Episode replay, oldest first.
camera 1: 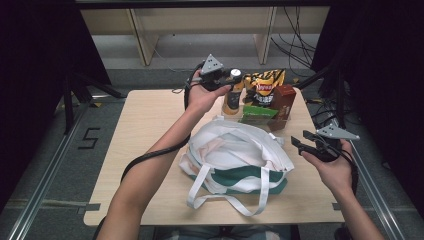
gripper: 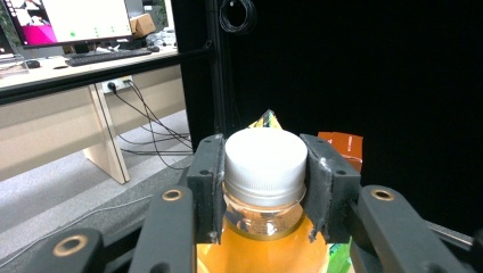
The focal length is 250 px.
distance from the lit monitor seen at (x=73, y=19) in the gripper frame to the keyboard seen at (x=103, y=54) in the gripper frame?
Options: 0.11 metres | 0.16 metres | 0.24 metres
0.24 metres

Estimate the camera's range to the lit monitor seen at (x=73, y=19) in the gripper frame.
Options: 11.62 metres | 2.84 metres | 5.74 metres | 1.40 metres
1.40 metres

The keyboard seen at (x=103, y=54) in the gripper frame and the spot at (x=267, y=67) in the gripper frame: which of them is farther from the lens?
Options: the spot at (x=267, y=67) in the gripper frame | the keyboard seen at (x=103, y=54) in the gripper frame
the keyboard seen at (x=103, y=54) in the gripper frame

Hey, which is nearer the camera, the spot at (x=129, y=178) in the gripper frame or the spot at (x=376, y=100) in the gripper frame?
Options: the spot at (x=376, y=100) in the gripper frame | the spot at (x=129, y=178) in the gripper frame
the spot at (x=376, y=100) in the gripper frame

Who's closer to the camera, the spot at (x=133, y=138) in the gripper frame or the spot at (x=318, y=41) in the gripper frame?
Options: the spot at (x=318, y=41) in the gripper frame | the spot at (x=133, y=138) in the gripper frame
the spot at (x=318, y=41) in the gripper frame

